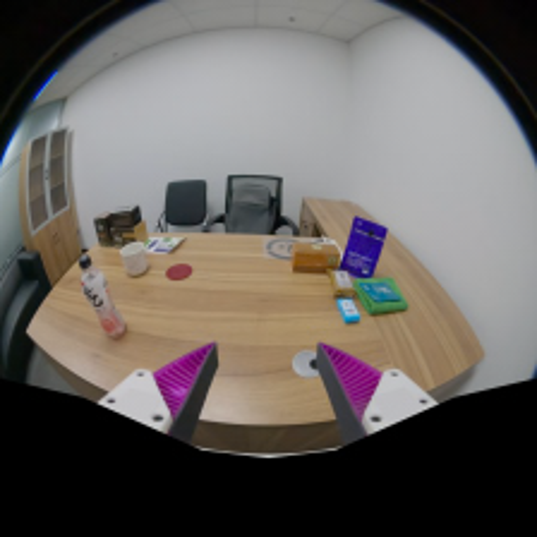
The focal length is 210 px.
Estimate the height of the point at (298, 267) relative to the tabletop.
2.0 cm

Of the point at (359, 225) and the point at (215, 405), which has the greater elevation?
The point at (359, 225)

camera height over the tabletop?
37.5 cm

